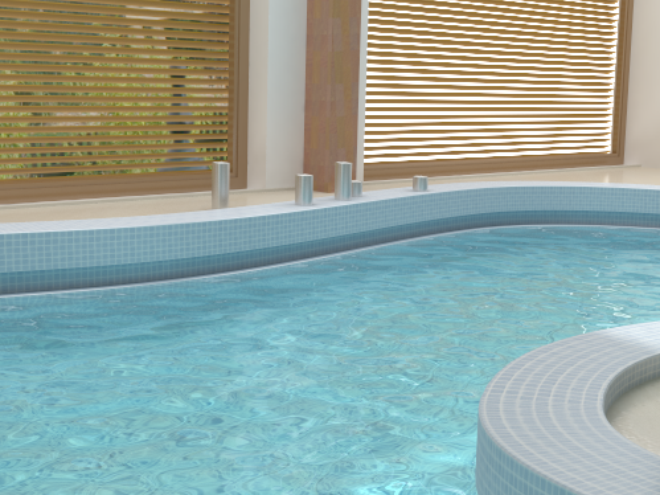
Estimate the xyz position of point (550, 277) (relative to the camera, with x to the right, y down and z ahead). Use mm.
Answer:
(1371, 186, 7196)

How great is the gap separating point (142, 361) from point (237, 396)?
65cm

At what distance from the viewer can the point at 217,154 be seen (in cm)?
937

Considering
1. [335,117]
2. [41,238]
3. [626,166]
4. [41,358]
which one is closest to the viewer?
[41,358]

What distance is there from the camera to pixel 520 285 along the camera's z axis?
6.91m

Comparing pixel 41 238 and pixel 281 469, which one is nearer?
pixel 281 469

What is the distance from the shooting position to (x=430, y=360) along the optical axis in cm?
511

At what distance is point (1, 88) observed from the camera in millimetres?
8094

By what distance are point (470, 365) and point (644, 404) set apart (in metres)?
1.50

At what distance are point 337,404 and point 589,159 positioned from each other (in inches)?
338

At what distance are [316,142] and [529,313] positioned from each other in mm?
3484

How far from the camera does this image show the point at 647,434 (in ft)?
10.7

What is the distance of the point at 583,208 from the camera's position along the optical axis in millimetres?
9571

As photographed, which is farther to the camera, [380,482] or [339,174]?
[339,174]

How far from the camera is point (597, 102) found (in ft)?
41.9

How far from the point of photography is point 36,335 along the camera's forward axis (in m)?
5.45

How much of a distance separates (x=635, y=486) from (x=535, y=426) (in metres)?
0.47

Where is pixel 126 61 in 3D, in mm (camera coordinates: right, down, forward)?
(-1464, -1349, 8721)

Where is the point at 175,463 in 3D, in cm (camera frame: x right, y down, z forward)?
(-48, 68, 377)

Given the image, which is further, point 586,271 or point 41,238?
point 586,271

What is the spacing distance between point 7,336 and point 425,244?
3686mm

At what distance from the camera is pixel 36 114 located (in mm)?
17630

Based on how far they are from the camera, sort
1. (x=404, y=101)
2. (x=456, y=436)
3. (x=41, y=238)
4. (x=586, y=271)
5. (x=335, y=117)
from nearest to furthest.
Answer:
(x=456, y=436) < (x=41, y=238) < (x=586, y=271) < (x=335, y=117) < (x=404, y=101)
